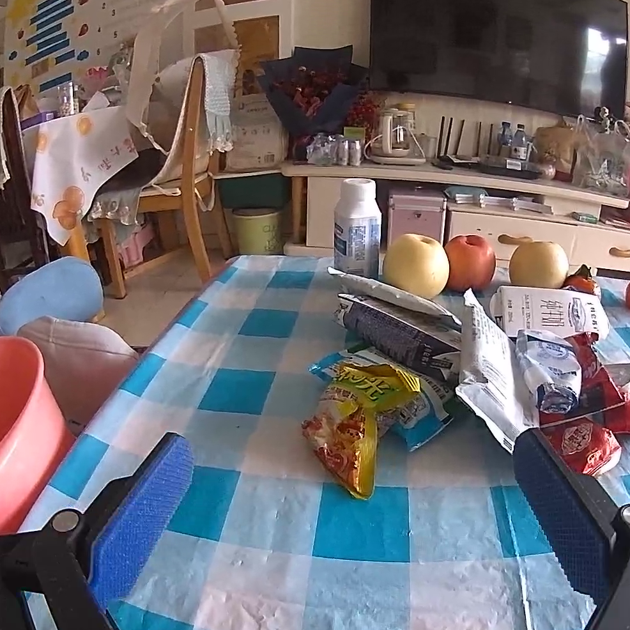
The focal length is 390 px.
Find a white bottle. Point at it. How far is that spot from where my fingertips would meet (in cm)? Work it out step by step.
Where the fingertips would meet: at (355, 427), depth ≈ 13.1 cm
White bottle: at (357, 227), depth ≈ 43.9 cm
Forward = object depth - fingertip depth = 43.9 - 13.1 = 30.8 cm
Right of the fingertips ≈ 0.2 cm
Down from the fingertips ≈ -14.6 cm
Straight-line distance = sqrt(forward^2 + right^2 + down^2) = sqrt(30.8^2 + 0.2^2 + (-14.6)^2) = 34.1 cm
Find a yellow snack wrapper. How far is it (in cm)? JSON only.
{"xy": [354, 433], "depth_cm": 23.9}
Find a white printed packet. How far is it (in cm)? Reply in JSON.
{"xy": [488, 369], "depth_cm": 24.7}
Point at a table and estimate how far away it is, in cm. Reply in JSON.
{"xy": [290, 574], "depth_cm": 17.7}
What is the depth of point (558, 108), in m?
1.411
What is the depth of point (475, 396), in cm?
23.1
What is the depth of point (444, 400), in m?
0.284
